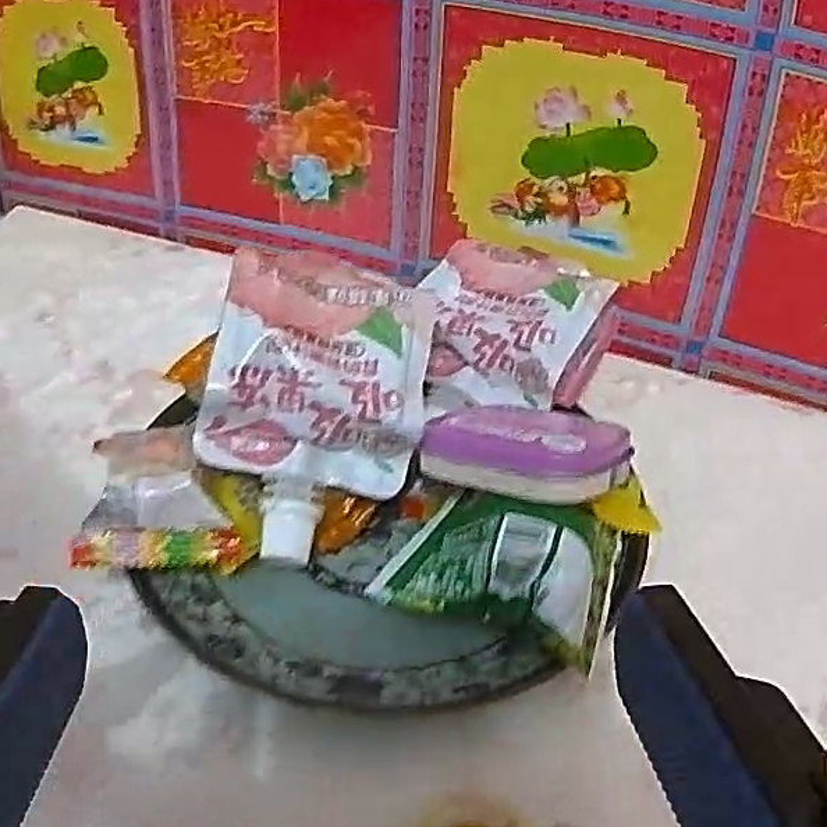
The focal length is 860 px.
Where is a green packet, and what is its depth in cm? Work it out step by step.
Position in the image: (503, 563)
Edge pixels: (481, 621), (521, 500)
Size in the image = sqrt((521 - 481)**2 + (621 - 500)**2) = 127 px
Physical size ~ 3.6 cm
Distance = focal length * physical size / size in the image = 860 * 3.6 / 127 = 24.4 cm
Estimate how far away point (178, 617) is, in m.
0.240
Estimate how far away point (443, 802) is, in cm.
20.7
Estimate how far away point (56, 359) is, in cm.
37.0
